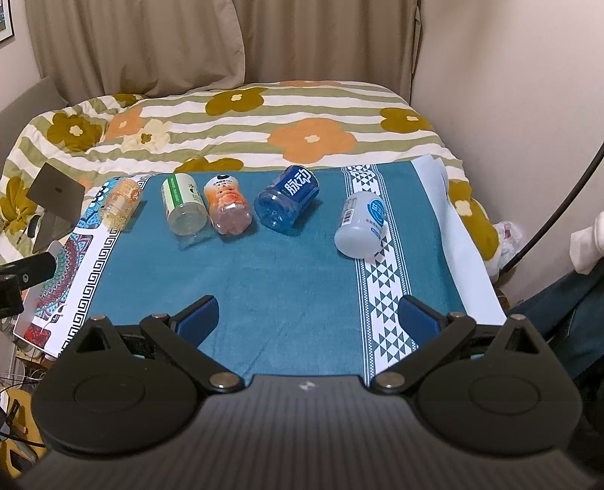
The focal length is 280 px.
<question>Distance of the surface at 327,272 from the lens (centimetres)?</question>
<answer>36.4</answer>
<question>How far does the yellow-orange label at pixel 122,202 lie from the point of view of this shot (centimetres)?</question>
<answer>39.3</answer>
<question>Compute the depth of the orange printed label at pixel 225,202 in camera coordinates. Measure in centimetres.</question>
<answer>36.5</answer>
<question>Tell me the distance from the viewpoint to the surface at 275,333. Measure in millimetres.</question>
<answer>311</answer>
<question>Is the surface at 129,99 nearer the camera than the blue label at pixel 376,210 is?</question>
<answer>no</answer>
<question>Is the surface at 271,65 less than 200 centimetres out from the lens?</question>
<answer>yes</answer>
